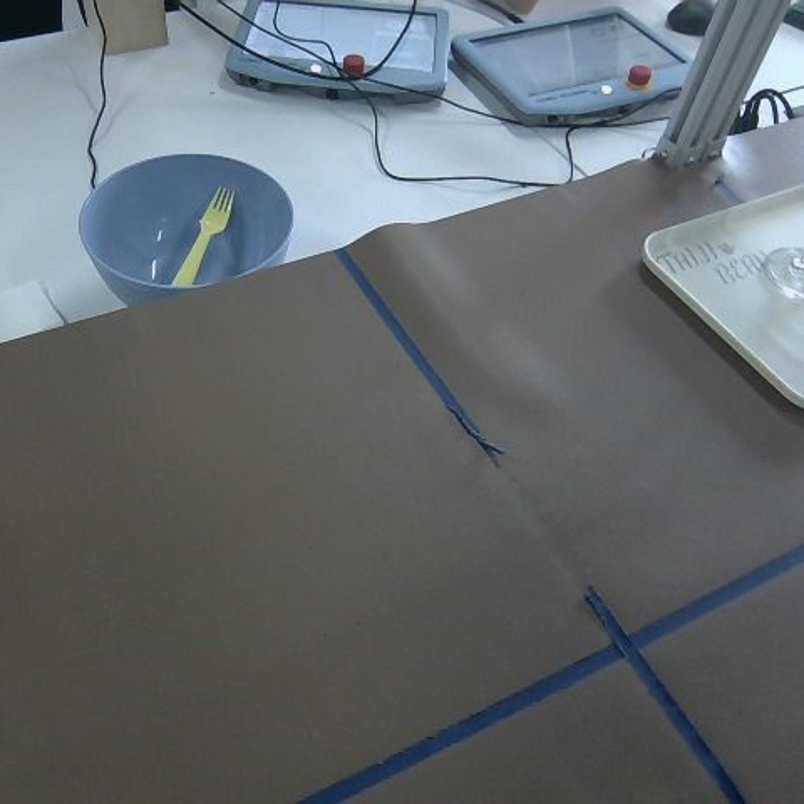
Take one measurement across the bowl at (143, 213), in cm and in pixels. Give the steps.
Actual span ≈ 19.4 cm
Edge pixels: (86, 248), (286, 192)
Apparent span = sqrt((286 - 86)^2 + (248 - 192)^2) = 208 px
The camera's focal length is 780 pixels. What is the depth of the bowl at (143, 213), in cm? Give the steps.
Distance from the camera = focal length * actual span / apparent span = 780 * 19.4 / 208 = 72.7 cm
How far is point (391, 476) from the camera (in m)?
0.541
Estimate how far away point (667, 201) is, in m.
0.751
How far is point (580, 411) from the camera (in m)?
0.586
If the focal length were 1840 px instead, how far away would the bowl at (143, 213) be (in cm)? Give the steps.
Distance from the camera = focal length * actual span / apparent span = 1840 * 19.4 / 208 = 171.6 cm
